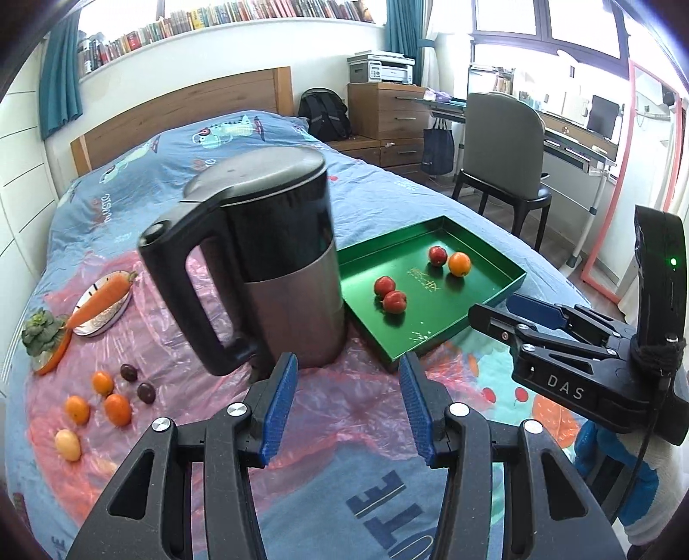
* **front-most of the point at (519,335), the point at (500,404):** The point at (519,335)
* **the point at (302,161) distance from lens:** 19.1 centimeters
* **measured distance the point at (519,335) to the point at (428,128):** 204.6 centimeters
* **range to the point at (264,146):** 110.3 centimeters
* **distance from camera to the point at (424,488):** 19.9 centimeters
